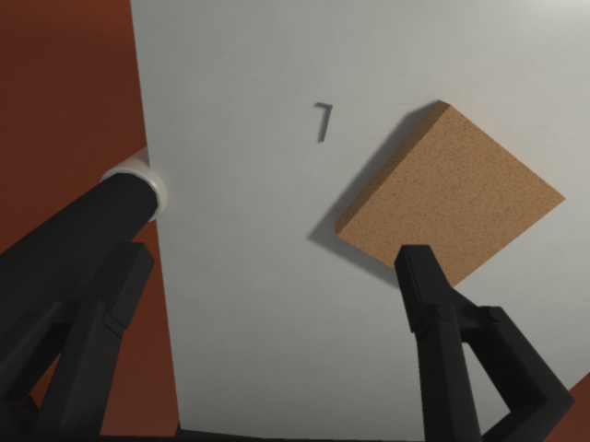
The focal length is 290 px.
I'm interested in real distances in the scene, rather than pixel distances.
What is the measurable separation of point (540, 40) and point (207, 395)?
2.905 ft

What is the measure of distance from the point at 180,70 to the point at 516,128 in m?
0.425

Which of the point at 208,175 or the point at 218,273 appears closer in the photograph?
the point at 208,175

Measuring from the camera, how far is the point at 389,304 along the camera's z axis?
1.771 ft

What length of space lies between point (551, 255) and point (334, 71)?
17.73 inches

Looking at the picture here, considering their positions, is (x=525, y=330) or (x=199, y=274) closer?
(x=199, y=274)

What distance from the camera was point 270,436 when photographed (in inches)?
32.15

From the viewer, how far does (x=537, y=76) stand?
1.126 ft

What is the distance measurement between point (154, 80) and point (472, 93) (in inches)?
15.22

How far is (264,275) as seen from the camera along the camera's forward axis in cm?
51.5

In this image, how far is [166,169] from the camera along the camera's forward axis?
0.419 metres

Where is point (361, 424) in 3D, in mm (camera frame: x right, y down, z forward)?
(173, 528, 763)

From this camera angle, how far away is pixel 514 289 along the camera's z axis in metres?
0.511

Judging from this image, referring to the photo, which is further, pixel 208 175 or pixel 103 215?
pixel 208 175

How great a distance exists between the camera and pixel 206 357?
0.642 metres

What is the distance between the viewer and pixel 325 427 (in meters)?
0.780

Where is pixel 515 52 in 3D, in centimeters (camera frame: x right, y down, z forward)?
(24.9, -19.1, 33.1)
